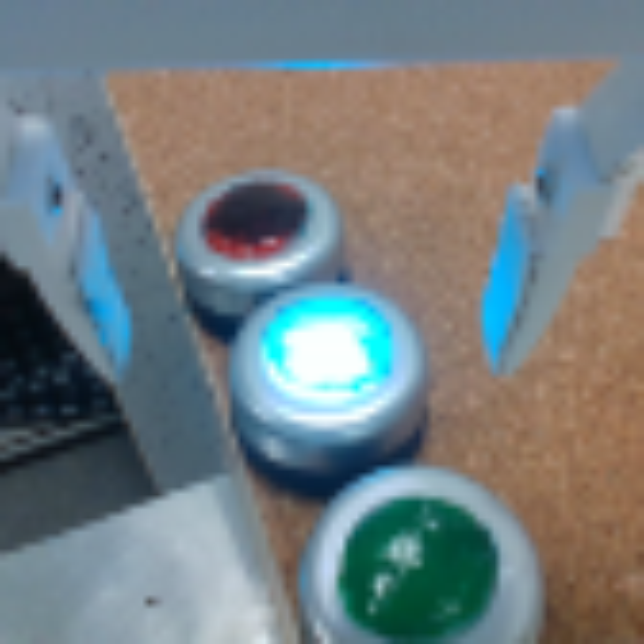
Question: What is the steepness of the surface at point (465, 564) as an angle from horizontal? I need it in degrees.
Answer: 3

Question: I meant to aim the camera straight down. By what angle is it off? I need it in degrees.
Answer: 42

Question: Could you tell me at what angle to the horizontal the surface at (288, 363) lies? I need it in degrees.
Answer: 13

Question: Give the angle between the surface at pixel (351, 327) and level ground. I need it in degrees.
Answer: 12

